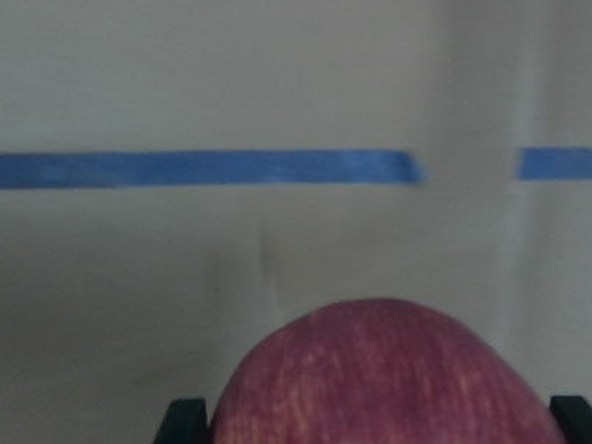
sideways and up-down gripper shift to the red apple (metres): left 0.002, up 0.010
